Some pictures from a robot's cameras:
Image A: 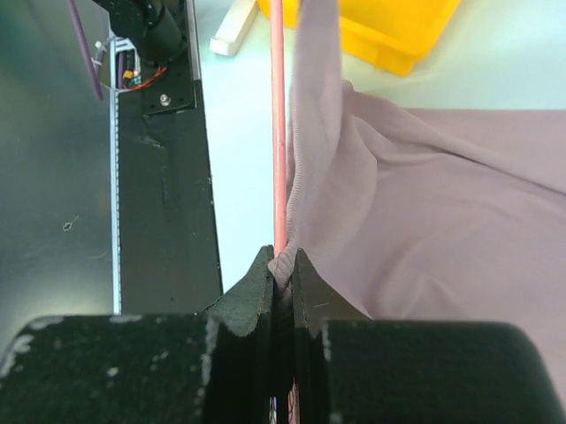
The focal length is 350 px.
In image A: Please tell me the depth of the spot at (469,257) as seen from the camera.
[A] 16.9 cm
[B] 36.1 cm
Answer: [B] 36.1 cm
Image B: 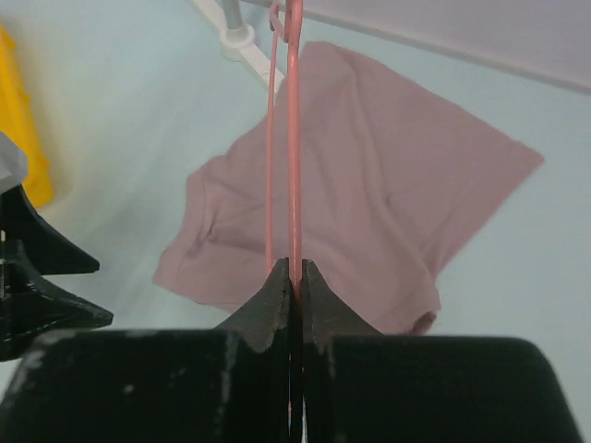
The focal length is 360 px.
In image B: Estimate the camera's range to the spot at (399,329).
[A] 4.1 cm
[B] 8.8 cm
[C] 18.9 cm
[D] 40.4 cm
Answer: [D] 40.4 cm
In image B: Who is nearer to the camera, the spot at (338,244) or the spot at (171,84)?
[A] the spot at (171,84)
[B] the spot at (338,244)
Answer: [B] the spot at (338,244)
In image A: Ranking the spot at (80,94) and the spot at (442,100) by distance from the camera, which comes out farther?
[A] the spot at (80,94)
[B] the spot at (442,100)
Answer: [A] the spot at (80,94)
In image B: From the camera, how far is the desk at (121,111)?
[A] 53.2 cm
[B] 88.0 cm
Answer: [A] 53.2 cm
